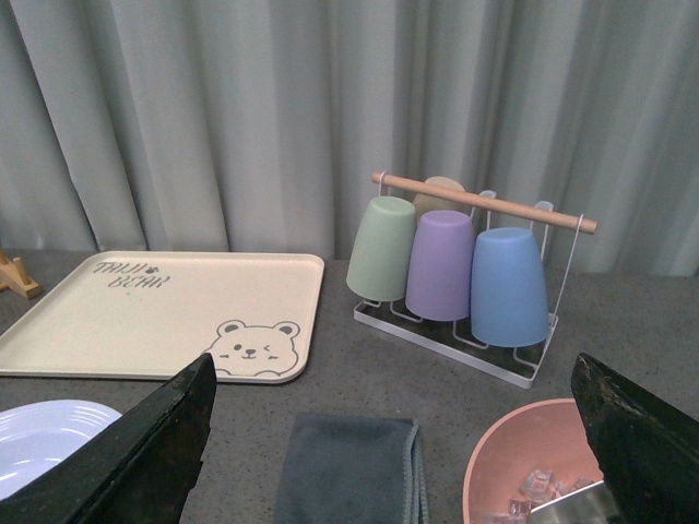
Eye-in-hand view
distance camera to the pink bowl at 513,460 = 33 cm
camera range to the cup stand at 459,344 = 52 cm
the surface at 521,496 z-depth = 33 cm
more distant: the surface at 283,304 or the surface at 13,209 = the surface at 13,209
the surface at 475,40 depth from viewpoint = 55 cm
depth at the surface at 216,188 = 67 cm
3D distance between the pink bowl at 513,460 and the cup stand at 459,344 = 20 cm
